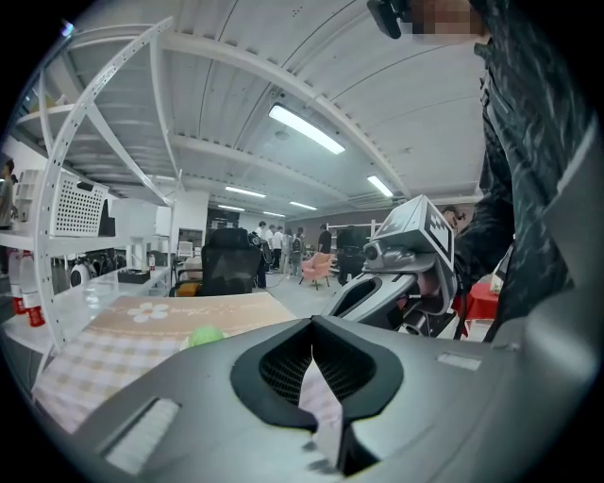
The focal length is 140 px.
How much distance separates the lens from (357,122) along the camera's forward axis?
5.339ft

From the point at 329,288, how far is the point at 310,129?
3110 millimetres

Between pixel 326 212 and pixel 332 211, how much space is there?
0.252m

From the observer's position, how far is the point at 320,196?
4730mm

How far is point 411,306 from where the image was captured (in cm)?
12.3

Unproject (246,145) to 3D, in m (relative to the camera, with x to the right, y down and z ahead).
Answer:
(-1.127, -1.889, 2.364)

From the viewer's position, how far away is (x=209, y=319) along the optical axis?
17.19 inches

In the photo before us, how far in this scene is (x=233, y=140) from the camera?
2.172m

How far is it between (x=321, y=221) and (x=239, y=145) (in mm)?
3640

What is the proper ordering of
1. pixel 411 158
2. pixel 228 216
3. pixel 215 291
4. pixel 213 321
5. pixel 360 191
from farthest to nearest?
pixel 228 216
pixel 360 191
pixel 411 158
pixel 215 291
pixel 213 321

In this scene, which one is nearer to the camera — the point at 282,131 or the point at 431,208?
the point at 431,208

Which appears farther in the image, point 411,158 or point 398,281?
point 411,158

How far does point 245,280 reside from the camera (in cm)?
104.8

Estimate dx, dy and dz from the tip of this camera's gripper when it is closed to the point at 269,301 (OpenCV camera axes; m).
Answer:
(-0.186, 0.246, 0.572)

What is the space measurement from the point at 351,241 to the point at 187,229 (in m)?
5.742

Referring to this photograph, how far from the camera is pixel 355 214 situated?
4601 millimetres

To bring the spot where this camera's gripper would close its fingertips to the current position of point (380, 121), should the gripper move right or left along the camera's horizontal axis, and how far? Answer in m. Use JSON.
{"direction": "right", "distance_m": 1.065}

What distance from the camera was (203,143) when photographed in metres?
2.040

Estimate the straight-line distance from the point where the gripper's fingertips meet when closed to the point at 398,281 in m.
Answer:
0.080

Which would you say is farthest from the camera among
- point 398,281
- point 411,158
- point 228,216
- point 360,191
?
point 228,216

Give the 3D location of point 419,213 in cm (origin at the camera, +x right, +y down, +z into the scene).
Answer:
(11.5, -2.9, 12.0)

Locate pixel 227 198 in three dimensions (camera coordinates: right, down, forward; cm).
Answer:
(-282.0, -161.6, 477.0)

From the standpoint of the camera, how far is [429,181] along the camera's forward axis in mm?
2694

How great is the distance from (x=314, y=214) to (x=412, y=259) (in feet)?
17.458

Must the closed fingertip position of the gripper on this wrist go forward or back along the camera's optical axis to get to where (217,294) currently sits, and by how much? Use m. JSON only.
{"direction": "forward", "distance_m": 0.891}

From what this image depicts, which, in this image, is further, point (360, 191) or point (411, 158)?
point (360, 191)

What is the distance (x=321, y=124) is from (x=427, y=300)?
8.098 ft
